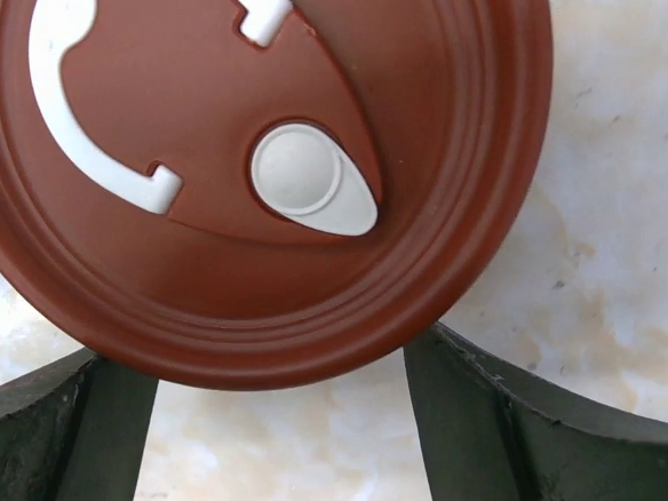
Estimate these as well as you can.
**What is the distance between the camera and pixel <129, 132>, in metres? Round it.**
The camera is 0.08 m from pixel <129, 132>.

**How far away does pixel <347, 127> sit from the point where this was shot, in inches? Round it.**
That's 3 in.

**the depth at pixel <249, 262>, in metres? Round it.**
Approximately 0.09 m.

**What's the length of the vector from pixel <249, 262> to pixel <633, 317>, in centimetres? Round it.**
I get 13 cm.

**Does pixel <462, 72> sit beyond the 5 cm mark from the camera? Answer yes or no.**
Yes.

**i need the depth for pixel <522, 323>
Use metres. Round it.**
Roughly 0.16 m.

